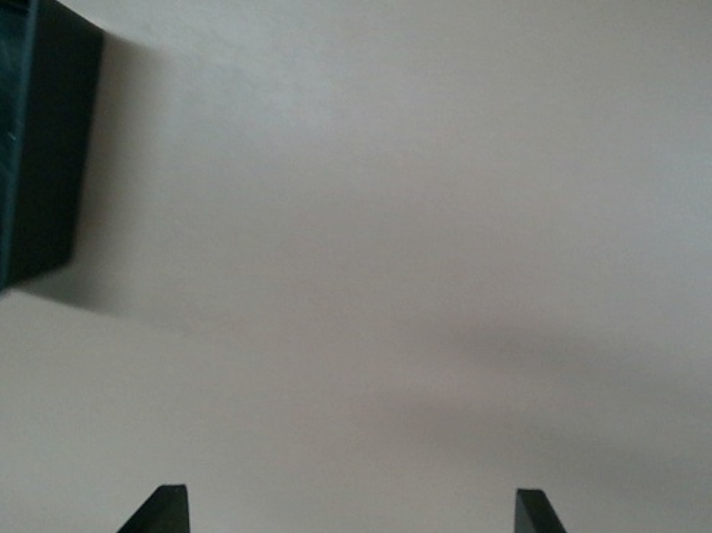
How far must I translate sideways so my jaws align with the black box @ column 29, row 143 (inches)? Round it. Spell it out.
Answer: Left: ten inches
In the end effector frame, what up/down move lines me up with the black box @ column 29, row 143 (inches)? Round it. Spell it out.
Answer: Up: six inches
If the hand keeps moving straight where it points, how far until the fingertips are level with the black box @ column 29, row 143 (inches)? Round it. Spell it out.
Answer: Eleven inches
